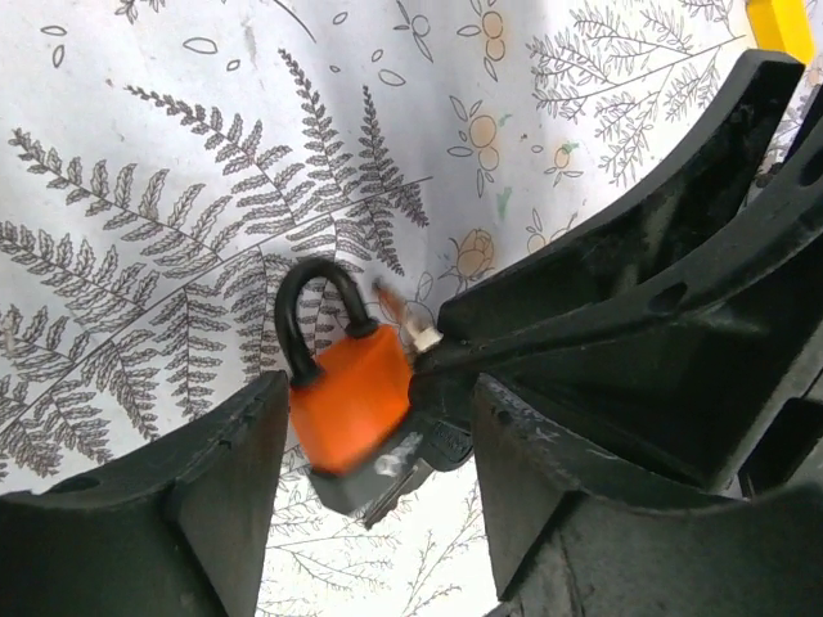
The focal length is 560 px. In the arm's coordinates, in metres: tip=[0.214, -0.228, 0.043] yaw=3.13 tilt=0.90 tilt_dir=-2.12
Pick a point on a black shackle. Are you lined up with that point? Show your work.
Black shackle: at (311, 269)
Where the gripper would land if it went straight down: (358, 376)
Offset right in the image ≈ -0.004 m
Offset up in the image ≈ 0.029 m
Image right, in the arm's axes = (cos(yaw), sin(yaw)) = (cos(3.13), sin(3.13)) = (-1.000, 0.012)
Image up, in the arm's axes = (-sin(yaw), cos(yaw)) = (-0.012, -1.000)
Move = offset right × image right + offset up × image up = -0.004 × (-1.000, 0.012) + 0.029 × (-0.012, -1.000) = (0.004, -0.029) m
Goal = tip + move = (0.214, -0.228) + (0.004, -0.029) = (0.218, -0.257) m
Length of the move = √(0.004² + (-0.029)²) = 0.029 m
Lined up (within 0.02 m)? 0.029 ≥ 0.02, so no
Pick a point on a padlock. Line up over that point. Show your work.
Padlock: at (356, 427)
Where the gripper would land if it went straight down: (358, 376)
Offset right in the image ≈ -0.002 m
Offset up in the image ≈ -0.014 m
Image right, in the arm's axes = (cos(yaw), sin(yaw)) = (cos(3.13), sin(3.13)) = (-1.000, 0.012)
Image up, in the arm's axes = (-sin(yaw), cos(yaw)) = (-0.012, -1.000)
Move = offset right × image right + offset up × image up = -0.002 × (-1.000, 0.012) + (-0.014) × (-0.012, -1.000) = (0.002, 0.014) m
Goal = tip + move = (0.214, -0.228) + (0.002, 0.014) = (0.216, -0.214) m
Length of the move = √(0.002² + 0.014²) = 0.014 m
Lined up to begin with (within 0.02 m)? 0.014 < 0.02, so yes
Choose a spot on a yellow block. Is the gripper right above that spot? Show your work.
Yellow block: at (777, 35)
Where the gripper would land if it went straight down: (358, 376)
Offset right in the image ≈ 0.247 m
Offset up in the image ≈ 0.141 m
Image right, in the arm's axes = (cos(yaw), sin(yaw)) = (cos(3.13), sin(3.13)) = (-1.000, 0.012)
Image up, in the arm's axes = (-sin(yaw), cos(yaw)) = (-0.012, -1.000)
Move = offset right × image right + offset up × image up = 0.247 × (-1.000, 0.012) + 0.141 × (-0.012, -1.000) = (-0.249, -0.138) m
Goal = tip + move = (0.214, -0.228) + (-0.249, -0.138) = (-0.035, -0.366) m
Length of the move = √((-0.249)² + (-0.138)²) = 0.285 m
Lined up (within 0.02 m)? 0.285 ≥ 0.02, so no
